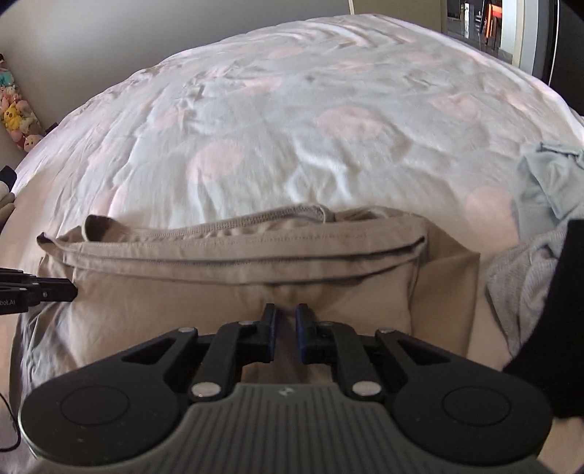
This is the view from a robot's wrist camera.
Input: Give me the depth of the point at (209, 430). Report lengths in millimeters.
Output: 43
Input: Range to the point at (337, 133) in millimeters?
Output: 257
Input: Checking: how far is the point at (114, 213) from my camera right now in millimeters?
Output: 268
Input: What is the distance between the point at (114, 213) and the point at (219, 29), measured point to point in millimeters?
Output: 1613
